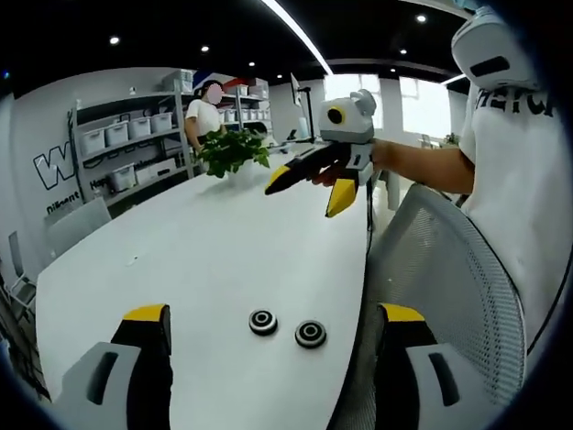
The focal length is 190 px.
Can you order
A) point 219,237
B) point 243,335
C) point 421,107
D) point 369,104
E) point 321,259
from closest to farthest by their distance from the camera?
1. point 369,104
2. point 243,335
3. point 321,259
4. point 219,237
5. point 421,107

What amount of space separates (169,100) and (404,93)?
5406 mm

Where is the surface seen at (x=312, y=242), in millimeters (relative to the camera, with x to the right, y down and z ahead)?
(62, 66, 463)

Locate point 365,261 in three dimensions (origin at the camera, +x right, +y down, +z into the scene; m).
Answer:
(0.168, 0.098, 0.382)

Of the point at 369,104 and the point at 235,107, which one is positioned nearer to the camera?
the point at 369,104

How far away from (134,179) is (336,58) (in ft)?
15.868

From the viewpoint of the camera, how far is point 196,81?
2.661 metres

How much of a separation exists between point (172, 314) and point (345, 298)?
31.6cm

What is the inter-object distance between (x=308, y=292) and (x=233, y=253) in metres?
0.214

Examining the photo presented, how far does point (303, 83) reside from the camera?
466.2 cm

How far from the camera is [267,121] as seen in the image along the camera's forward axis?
4150mm

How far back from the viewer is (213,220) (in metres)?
0.628

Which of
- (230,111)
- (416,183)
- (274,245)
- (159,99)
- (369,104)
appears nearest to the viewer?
(369,104)

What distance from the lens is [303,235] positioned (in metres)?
0.500

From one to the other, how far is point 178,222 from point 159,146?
2.452 metres

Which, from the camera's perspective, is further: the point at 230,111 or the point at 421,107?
the point at 421,107

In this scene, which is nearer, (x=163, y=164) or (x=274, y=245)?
(x=274, y=245)

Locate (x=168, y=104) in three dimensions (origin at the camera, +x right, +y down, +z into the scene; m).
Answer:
(-1.752, -1.666, 2.169)

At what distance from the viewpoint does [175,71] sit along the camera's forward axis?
1867 mm

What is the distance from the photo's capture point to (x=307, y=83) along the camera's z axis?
462.4 cm

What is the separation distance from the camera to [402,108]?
12.984 ft

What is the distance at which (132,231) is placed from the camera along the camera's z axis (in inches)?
24.20

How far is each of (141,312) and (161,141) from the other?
9.852 ft
